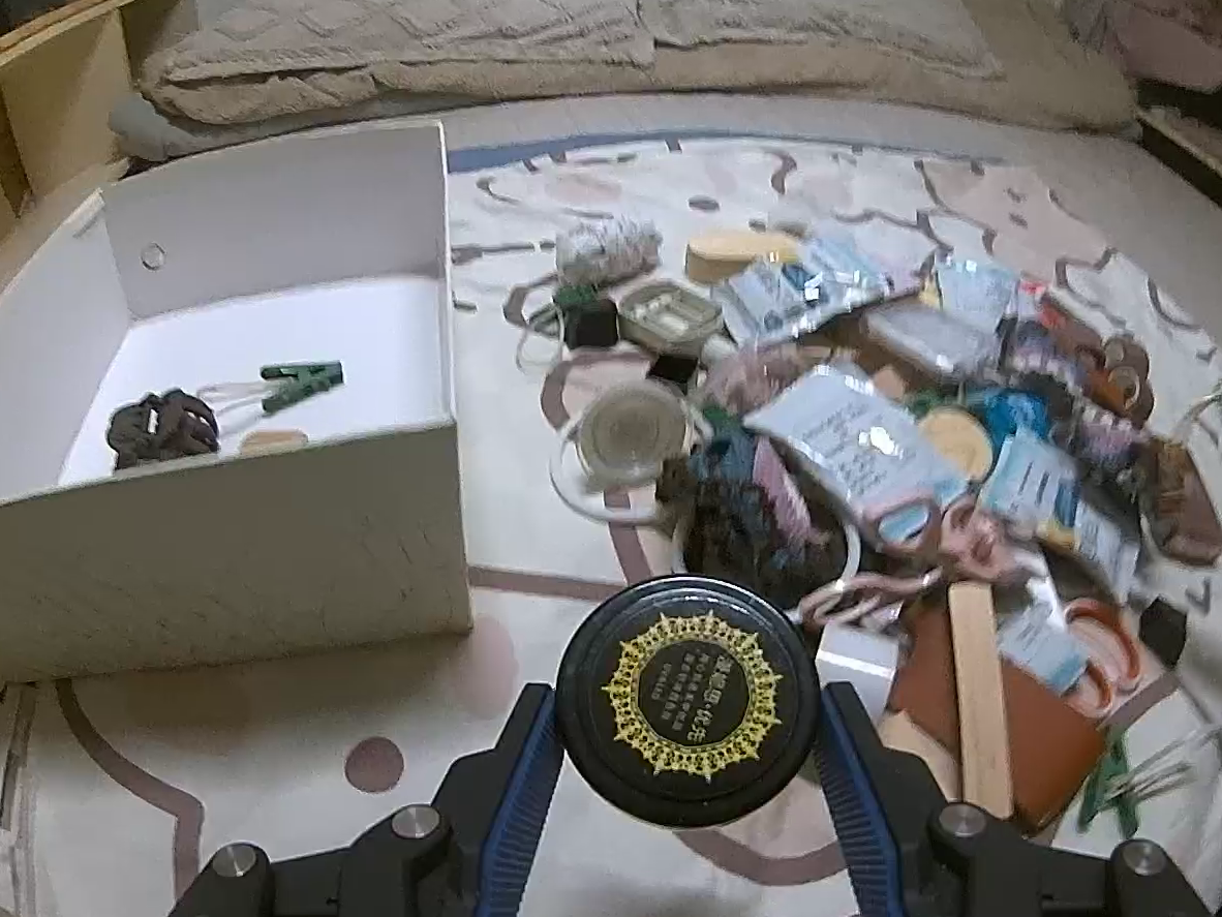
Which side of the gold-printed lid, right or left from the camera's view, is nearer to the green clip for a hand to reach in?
left
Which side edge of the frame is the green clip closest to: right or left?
left
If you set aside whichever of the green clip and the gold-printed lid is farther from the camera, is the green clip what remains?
no
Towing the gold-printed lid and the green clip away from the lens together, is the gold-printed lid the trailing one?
yes
